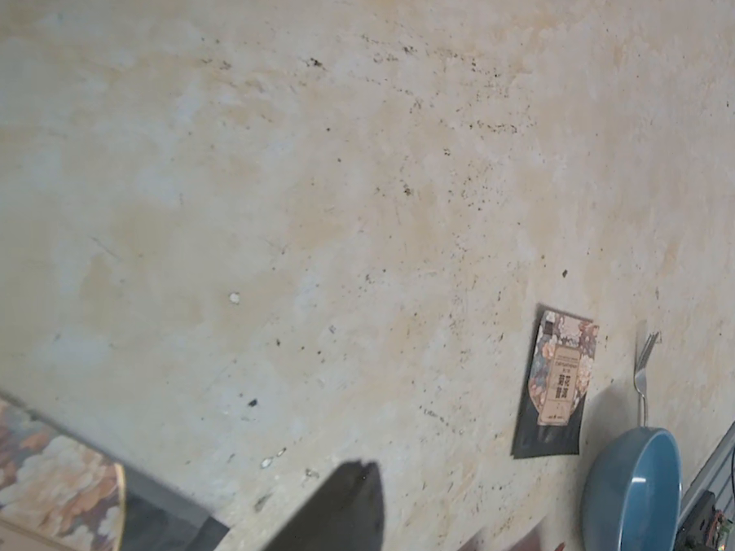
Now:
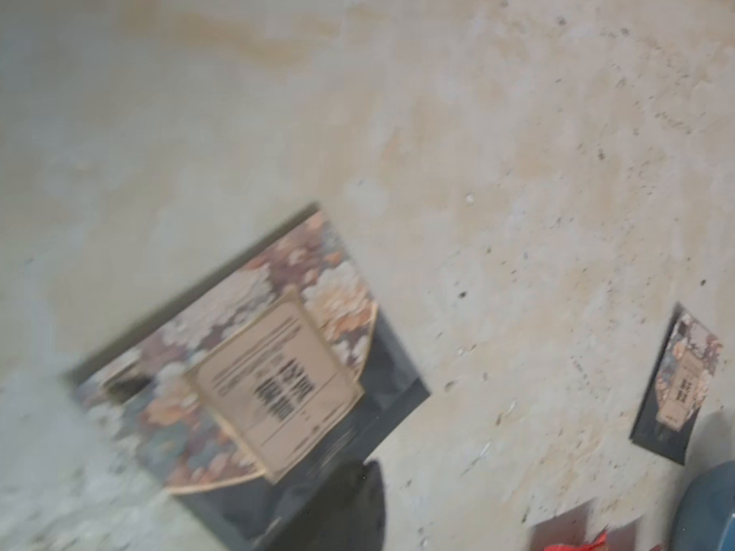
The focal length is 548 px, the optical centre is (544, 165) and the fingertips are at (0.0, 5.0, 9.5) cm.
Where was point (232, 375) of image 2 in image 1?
out of view
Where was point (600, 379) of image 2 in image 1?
[461, 414]
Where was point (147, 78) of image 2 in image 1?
out of view
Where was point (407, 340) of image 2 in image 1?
[184, 482]
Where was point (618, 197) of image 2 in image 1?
[440, 226]
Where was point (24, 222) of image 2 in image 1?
out of view
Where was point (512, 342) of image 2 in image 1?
[337, 424]
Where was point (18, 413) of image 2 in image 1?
out of view
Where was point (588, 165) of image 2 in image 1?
[393, 206]
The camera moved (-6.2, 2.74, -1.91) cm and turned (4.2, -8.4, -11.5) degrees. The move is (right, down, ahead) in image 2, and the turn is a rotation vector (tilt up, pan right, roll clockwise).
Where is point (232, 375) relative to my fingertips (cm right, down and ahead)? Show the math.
In image 1: out of view, so can't triangulate
Depth ≈ 17.6 cm
Right of the camera ≈ -10.1 cm
Down from the camera ≈ 6.3 cm
From the fingertips = (right, down, depth) - fingertips = (-10.1, 6.3, 17.6) - (0.0, 5.0, 9.5) = (-10.1, 1.3, 8.1) cm
If I closed now, would that point be between the fingertips? no
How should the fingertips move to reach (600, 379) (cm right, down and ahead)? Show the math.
In image 1: (461, 414)
Lens distortion: small
Without the rotation = (461, 414) rotated by (-4.2, 8.4, 11.5) degrees = (487, 445)
Shift in x = 487 - 600 = -113 px
Pixels from centre = 487 - 544 = -57 px
Depth = (focal length · move right - pixels from centre · move ahead) / shift = (548 · (-6.2) - (-57) · (-1.91)) / (-113) = (-3397.6 - 108.87) / (-113) = -3506.47 / (-113) = 31.0 cm
Right of the camera ≈ 3.1 cm
Down from the camera ≈ 11.4 cm
From the fingertips = (right, down, depth) - fingertips = (3.1, 11.4, 31.0) - (0.0, 5.0, 9.5) = (3.1, 6.4, 21.5) cm
If I closed now, would that point be between the fingertips? no
